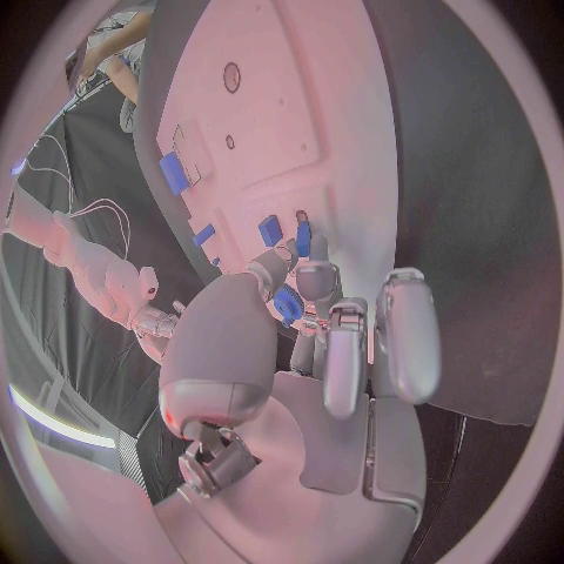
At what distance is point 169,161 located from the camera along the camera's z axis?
212 mm

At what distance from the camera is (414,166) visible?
2.76 inches

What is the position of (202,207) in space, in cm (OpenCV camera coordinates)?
(-15.3, -11.2, 25.8)

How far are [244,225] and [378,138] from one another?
0.174 meters

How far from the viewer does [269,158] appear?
4.75 inches

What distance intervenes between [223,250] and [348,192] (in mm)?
234

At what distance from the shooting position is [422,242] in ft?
0.299

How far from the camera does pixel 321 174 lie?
0.108m

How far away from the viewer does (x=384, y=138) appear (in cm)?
6.9

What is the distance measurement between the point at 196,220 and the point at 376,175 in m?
0.329

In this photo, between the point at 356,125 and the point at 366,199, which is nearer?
the point at 356,125

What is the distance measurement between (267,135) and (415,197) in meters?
0.117

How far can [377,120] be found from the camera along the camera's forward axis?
0.065 meters

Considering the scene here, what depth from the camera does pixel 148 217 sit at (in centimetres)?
77.0

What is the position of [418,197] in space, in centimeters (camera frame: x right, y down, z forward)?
(8.8, -4.5, 7.9)

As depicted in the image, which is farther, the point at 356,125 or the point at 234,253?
the point at 234,253

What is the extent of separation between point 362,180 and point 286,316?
184 millimetres

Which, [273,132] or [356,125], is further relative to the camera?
[273,132]

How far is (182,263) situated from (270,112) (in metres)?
1.158

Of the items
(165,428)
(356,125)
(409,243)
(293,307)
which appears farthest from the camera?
(165,428)

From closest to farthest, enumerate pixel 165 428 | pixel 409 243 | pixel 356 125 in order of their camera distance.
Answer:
pixel 356 125, pixel 409 243, pixel 165 428

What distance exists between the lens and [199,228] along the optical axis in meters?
0.301

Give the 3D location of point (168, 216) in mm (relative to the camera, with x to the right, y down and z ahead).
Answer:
(-439, -200, 484)
